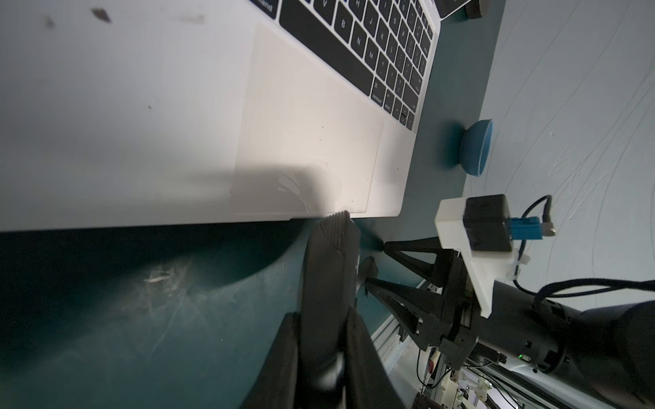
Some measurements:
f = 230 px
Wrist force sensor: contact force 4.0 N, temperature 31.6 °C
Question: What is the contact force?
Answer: The contact force is 4.0 N.

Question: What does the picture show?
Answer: It shows a robot gripper holding a dark object beside an open laptop, with another robot arm nearby.

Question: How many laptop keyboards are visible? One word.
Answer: One

Question: In this image, which is closer: the point at pixel (325, 275) or the surface at (386, 271)?
Answer: The point at pixel (325, 275).

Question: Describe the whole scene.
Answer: A silver laptop with black keys lies open on a dark teal surface, and a dark gripper at the bottom edge holds a long dark object near its front edge. To the right, another black robot arm with a gripper and cables reaches in. A small blue container sits near the edge of the surface, with a pale, marked background beyond.

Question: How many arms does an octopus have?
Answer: An octopus has eight arms.

